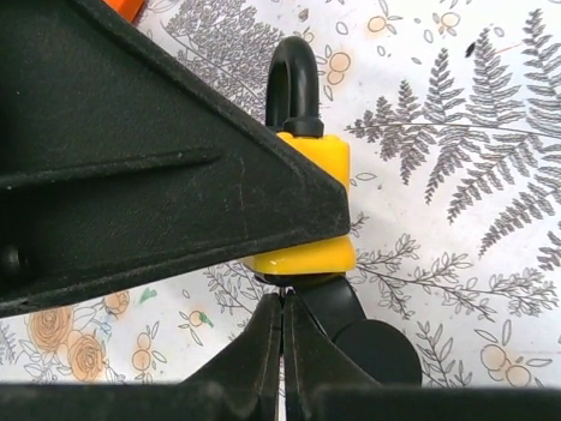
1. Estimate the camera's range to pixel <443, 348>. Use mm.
181 mm from the camera.
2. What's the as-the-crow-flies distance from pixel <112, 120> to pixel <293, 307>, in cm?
Approximately 6.4 cm.
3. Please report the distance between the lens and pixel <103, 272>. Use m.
About 0.094 m from the camera.
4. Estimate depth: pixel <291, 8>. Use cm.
Depth: 25.3 cm.
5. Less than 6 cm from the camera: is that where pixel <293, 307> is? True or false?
False
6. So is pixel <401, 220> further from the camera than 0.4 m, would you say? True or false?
False
